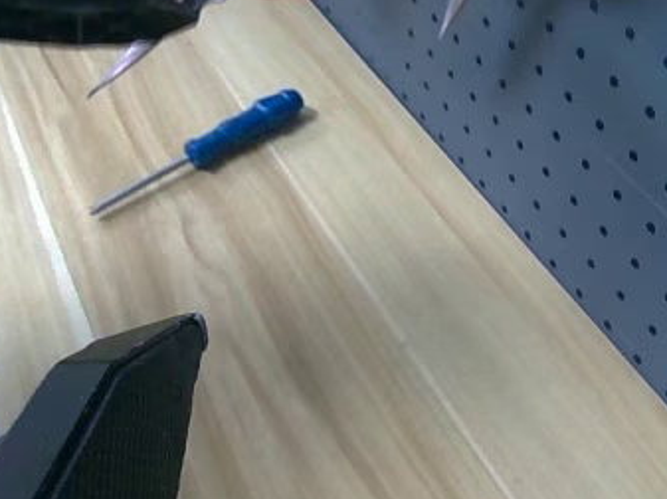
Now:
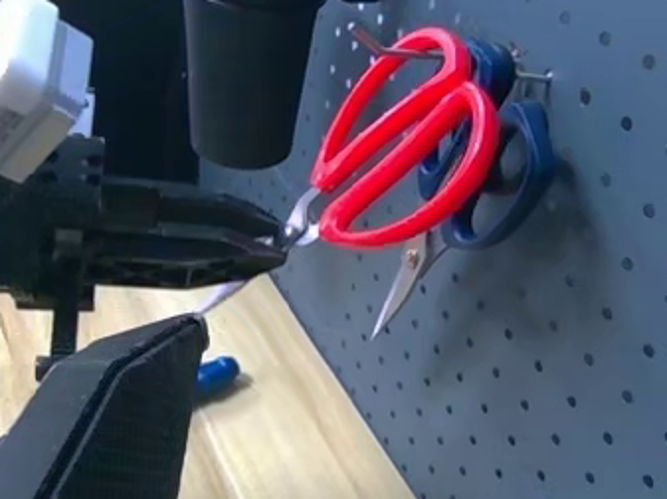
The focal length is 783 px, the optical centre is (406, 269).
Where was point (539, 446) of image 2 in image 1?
[630, 124]
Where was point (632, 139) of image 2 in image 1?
out of view
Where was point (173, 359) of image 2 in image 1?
on the gripper
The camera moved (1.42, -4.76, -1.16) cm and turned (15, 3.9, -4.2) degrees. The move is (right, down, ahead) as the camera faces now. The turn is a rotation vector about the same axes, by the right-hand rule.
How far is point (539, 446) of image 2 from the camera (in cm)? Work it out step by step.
Same point in image 1: (630, 124)
Lens distortion: small
Corrected for the turn = (630, 124) rotated by (-15, -3.9, 4.2) degrees = (573, 346)
Disparity in y = 346 − 446 = -100 px
Pixels from centre = 346 − 269 = 77 px
Depth = (focal length × move down − pixels from centre × move ahead) ÷ disparity = (783 × (-4.76) − 77 × (-1.16)) ÷ (-100) = (-3727.08 − (-89.32)) ÷ (-100) = -3637.76 ÷ (-100) = 36.4 cm
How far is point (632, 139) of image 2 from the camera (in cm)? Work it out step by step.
Same point in image 1: out of view, so can't triangulate
Estimated depth ≈ 27.7 cm
